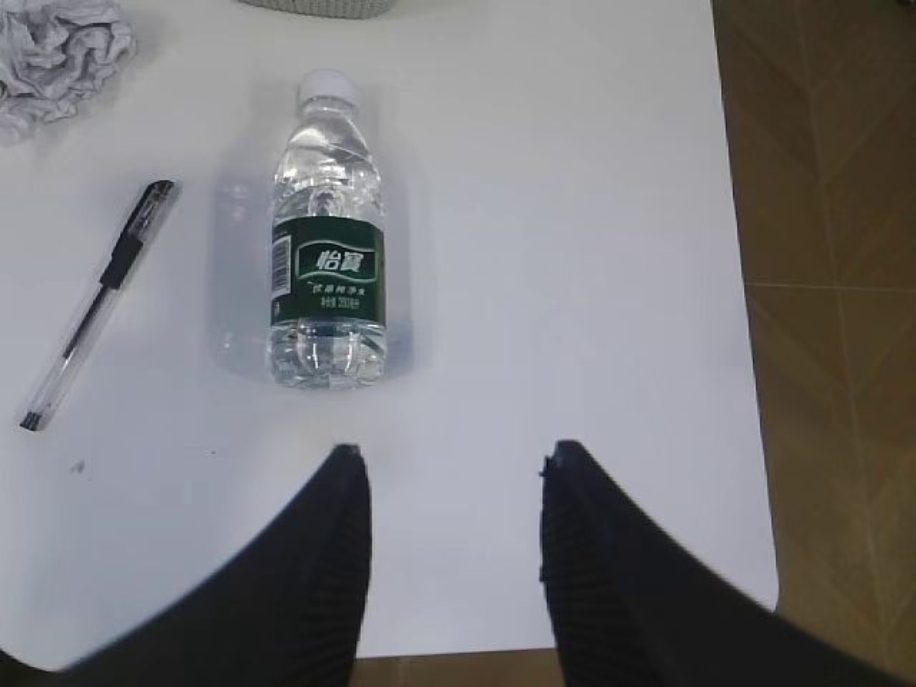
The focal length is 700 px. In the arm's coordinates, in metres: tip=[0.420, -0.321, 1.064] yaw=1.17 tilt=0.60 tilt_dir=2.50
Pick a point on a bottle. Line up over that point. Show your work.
Bottle: pixel (327, 264)
Spot straight below the gripper: (365, 436)
Error right in the picture ≈ -0.023 m
Error up in the picture ≈ 0.087 m
Picture right, in the arm's axes = (cos(yaw), sin(yaw)) = (cos(1.17), sin(1.17)) = (0.390, 0.921)
Picture up, in the arm's axes = (-sin(yaw), cos(yaw)) = (-0.921, 0.390)
Move = error right × picture right + error up × picture up = -0.023 × (0.390, 0.921) + 0.087 × (-0.921, 0.390) = (-0.089, 0.013) m
New position = tip + move = (0.420, -0.321) + (-0.089, 0.013) = (0.331, -0.308) m
Length of the move = √((-0.089)² + 0.013²) = 0.090 m
Lined up before the move (within 0.02 m)? 0.090 ≥ 0.02, so no
